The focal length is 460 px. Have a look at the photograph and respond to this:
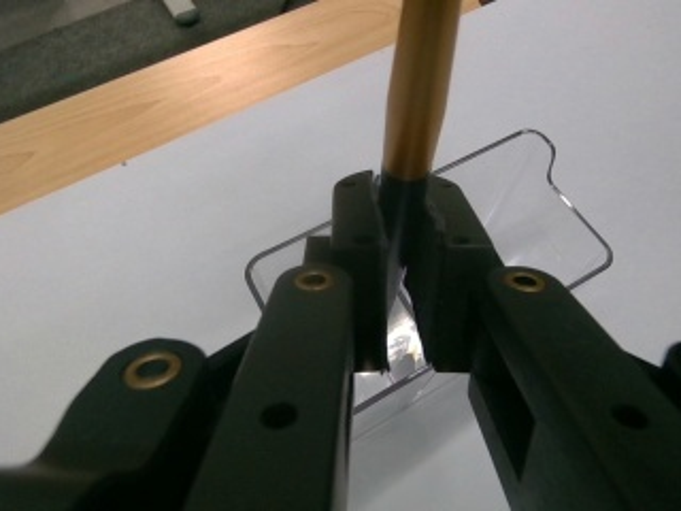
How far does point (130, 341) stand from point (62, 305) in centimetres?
4.6

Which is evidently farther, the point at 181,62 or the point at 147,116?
the point at 181,62

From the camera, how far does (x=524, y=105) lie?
1.043ft

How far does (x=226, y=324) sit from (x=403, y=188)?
0.180 m

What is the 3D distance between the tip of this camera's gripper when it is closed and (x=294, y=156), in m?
0.207

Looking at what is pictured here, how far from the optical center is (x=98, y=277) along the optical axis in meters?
0.267

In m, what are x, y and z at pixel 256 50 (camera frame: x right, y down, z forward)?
(-0.067, -0.165, 0.374)

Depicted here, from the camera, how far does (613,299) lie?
253 mm

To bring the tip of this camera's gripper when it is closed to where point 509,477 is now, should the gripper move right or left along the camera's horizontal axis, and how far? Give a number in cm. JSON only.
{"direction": "right", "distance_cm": 1.7}

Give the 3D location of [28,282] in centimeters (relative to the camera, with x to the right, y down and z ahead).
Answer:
(-17.4, 1.5, 26.7)

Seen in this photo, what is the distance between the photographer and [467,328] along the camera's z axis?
0.292 feet

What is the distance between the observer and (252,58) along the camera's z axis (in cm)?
37.0

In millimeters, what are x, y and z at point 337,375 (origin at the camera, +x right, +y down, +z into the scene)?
(0, 16, 61)

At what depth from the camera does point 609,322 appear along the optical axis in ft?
0.811

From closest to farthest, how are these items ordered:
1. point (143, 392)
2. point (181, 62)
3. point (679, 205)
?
point (143, 392)
point (679, 205)
point (181, 62)

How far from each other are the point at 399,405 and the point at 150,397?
0.186m

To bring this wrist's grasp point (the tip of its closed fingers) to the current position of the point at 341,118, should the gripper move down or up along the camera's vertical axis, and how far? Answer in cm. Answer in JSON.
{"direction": "up", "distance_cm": 8.9}

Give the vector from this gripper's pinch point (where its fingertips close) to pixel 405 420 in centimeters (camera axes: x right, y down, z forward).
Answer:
(2.2, 8.7, 12.1)

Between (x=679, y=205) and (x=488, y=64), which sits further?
(x=488, y=64)

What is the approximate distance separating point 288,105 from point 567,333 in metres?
0.288

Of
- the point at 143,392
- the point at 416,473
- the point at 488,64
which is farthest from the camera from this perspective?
the point at 488,64

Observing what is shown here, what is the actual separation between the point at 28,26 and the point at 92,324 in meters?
1.387

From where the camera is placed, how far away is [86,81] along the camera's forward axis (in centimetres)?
118.9

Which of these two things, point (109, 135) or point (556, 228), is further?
point (109, 135)

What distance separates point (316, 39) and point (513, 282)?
0.354 m

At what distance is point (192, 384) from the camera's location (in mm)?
64

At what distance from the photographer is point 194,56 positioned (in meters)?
0.372
